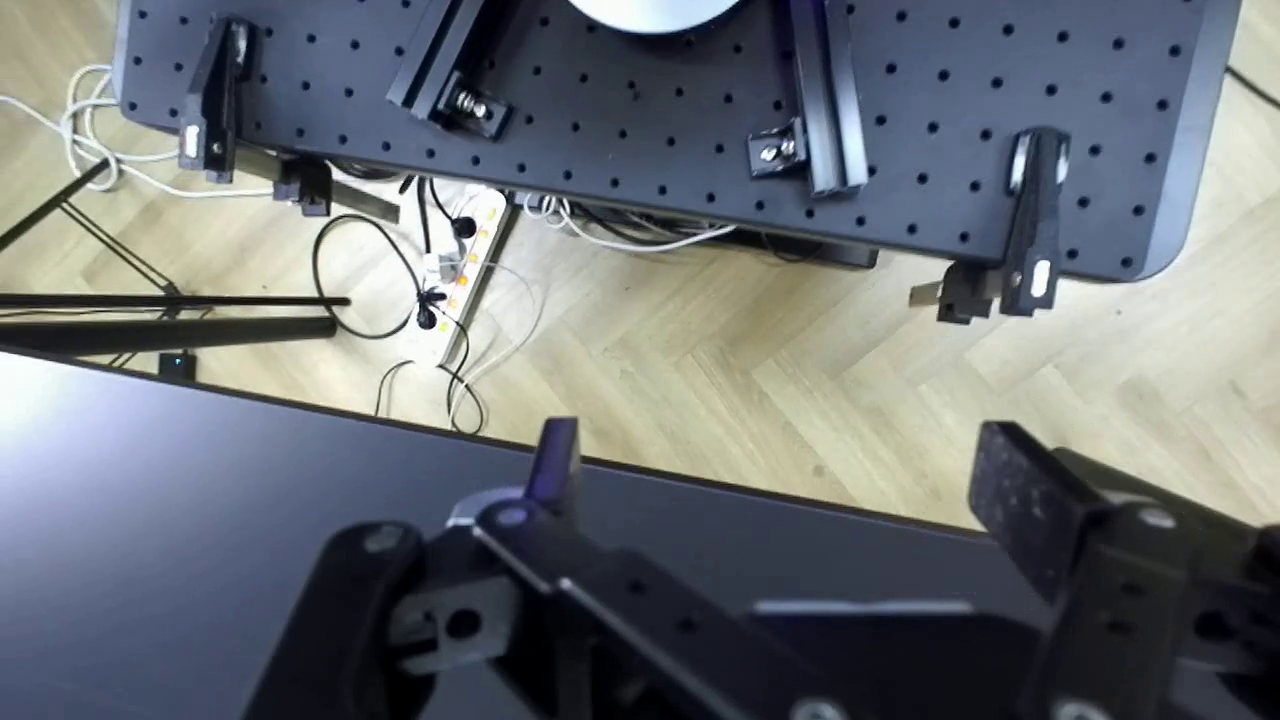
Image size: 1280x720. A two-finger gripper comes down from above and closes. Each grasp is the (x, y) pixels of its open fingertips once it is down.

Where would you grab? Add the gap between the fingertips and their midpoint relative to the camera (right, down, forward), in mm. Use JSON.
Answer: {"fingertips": [[990, 218], [1066, 226]], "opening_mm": 42, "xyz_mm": [223, -82, 426]}

